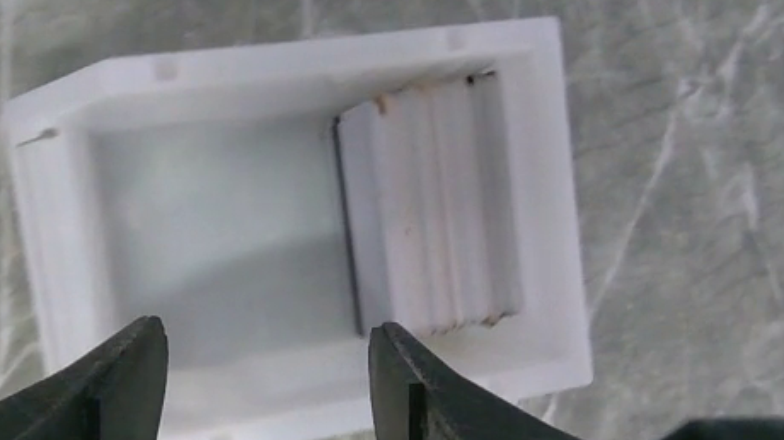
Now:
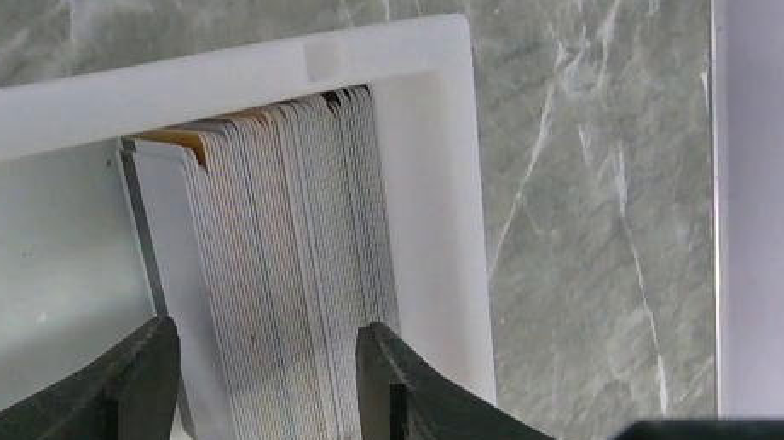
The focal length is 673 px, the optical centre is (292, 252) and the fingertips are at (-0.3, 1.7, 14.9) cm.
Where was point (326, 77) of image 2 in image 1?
[458, 50]
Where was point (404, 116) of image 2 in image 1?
[517, 93]
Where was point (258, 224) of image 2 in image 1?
[418, 173]
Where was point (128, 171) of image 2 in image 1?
[336, 140]
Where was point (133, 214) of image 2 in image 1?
[336, 175]
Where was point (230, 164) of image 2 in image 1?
[401, 120]
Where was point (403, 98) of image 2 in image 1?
[516, 78]
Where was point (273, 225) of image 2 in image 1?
[427, 168]
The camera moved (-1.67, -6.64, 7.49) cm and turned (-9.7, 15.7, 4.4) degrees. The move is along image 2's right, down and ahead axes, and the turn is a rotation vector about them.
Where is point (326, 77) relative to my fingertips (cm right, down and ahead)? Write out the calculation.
Same point in image 1: (458, 50)
Lens distortion: small
With the camera's turn undone = (458, 50) rotated by (9.7, -15.7, -4.4) degrees = (254, -81)
Shift in y = -81 - 77 = -158 px
Pixels from centre = -81 - 252 = -333 px
Depth = (focal length · move down - pixels from centre · move ahead) / shift = (673 · (-6.64) - (-333) · 7.49) / (-158) = (-4468.72 - (-2494.17)) / (-158) = -1974.55 / (-158) = 12.5 cm
Right of the camera = (x - centre x) · depth / focal length = (326 - 292) · 12.5 / 673 = 0.6 cm
Down from the camera = (y - centre y) · depth / focal length = (77 - 252) · 12.5 / 673 = -3.3 cm
Offset = (right, down, depth) - fingertips = (0.6, -3.3, 12.5) - (-0.3, 1.7, 14.9) = (0.9, -5.0, -2.4) cm
Between the fingers? no
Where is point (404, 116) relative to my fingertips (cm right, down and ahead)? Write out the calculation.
Same point in image 1: (517, 93)
Lens distortion: small
With the camera's turn undone = (517, 93) rotated by (9.7, -15.7, -4.4) degrees = (314, -33)
Shift in y = -33 - 116 = -149 px
Pixels from centre = -33 - 252 = -285 px
Depth = (focal length · move down - pixels from centre · move ahead) / shift = (673 · (-6.64) - (-285) · 7.49) / (-149) = (-4468.72 - (-2134.65)) / (-149) = -2334.07 / (-149) = 15.7 cm
Right of the camera = (x - centre x) · depth / focal length = (404 - 292) · 15.7 / 673 = 2.6 cm
Down from the camera = (y - centre y) · depth / focal length = (116 - 252) · 15.7 / 673 = -3.2 cm
Offset = (right, down, depth) - fingertips = (2.6, -3.2, 15.7) - (-0.3, 1.7, 14.9) = (2.9, -4.9, 0.8) cm
Between the fingers? no
